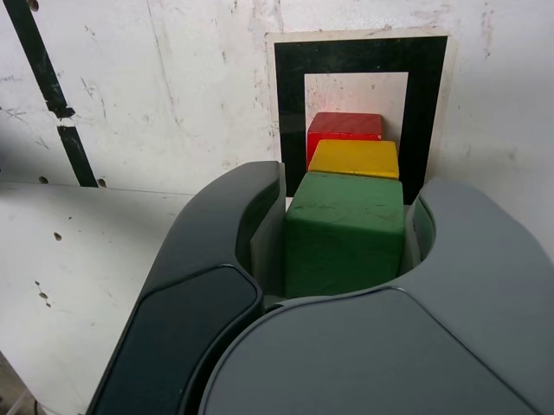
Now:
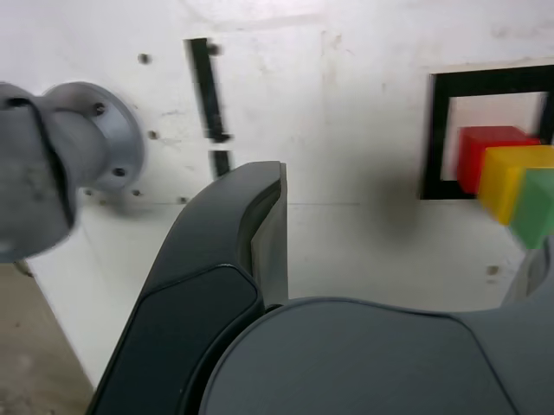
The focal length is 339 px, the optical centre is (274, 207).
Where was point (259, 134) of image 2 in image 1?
[102, 109]
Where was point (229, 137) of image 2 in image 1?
[73, 111]
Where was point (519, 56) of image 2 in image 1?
[376, 23]
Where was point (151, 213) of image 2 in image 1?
[16, 191]
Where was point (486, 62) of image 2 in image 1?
[338, 29]
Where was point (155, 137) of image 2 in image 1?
out of view
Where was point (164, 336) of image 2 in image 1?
on the gripper
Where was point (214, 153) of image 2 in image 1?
[61, 129]
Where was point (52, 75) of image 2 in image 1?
out of view
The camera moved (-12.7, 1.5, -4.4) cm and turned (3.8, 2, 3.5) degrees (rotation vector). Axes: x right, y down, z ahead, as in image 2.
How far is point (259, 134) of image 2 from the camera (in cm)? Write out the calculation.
Match in image 1: (102, 109)
Lens distortion: small
Corrected for the turn = (102, 109) rotated by (-3.8, -2, -3.5) degrees = (85, 142)
Disparity in x = 85 - 259 = -174 px
Pixels from centre = 85 - 274 = -189 px
Depth = (focal length * move right - pixels from centre * move ahead) / disparity = (339 * (-12.7) - (-189) * (-4.4)) / (-174) = (-4305.3 - 831.6) / (-174) = -5136.9 / (-174) = 29.5 cm
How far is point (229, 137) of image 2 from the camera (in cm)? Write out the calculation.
Match in image 1: (73, 111)
Lens distortion: small
Corrected for the turn = (73, 111) rotated by (-3.8, -2, -3.5) degrees = (55, 146)
Disparity in x = 55 - 229 = -174 px
Pixels from centre = 55 - 274 = -219 px
Depth = (focal length * move right - pixels from centre * move ahead) / disparity = (339 * (-12.7) - (-219) * (-4.4)) / (-174) = (-4305.3 - 963.6) / (-174) = -5268.9 / (-174) = 30.3 cm
